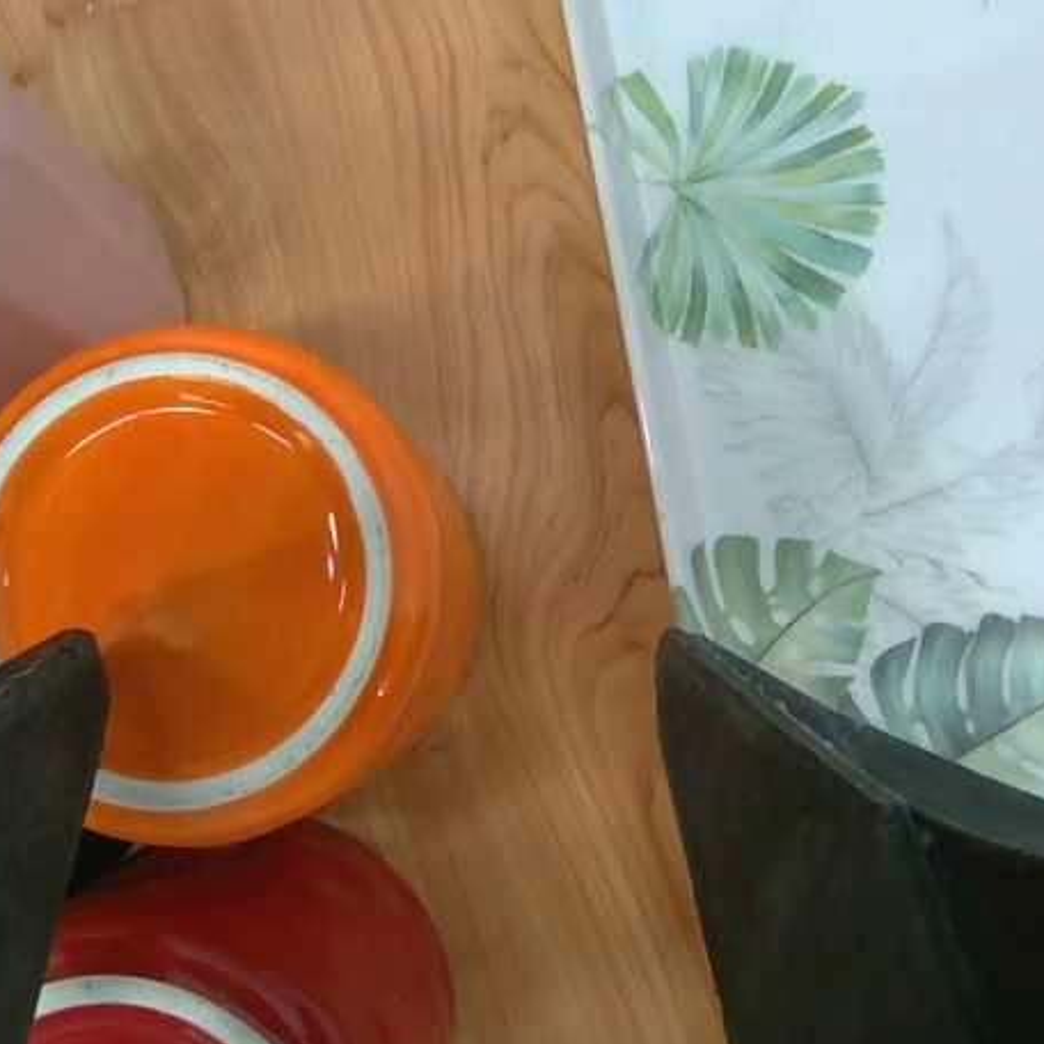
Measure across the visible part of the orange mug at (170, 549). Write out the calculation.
Real span ≈ 8.1 cm
Edges: (24, 393), (376, 768)
Span in pixels = √((376 − 24)² + (768 − 393)²) = 514 px
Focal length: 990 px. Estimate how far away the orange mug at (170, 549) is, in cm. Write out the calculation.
Distance = focal length × real span ÷ span in pixels = 990 × 8.1 ÷ 514 = 15.6 cm
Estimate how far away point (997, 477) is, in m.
0.21
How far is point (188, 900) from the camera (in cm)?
15.5
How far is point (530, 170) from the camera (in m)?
0.23
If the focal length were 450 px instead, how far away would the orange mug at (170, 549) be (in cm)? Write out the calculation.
Distance = focal length × real span ÷ span in pixels = 450 × 8.1 ÷ 514 = 7.1 cm
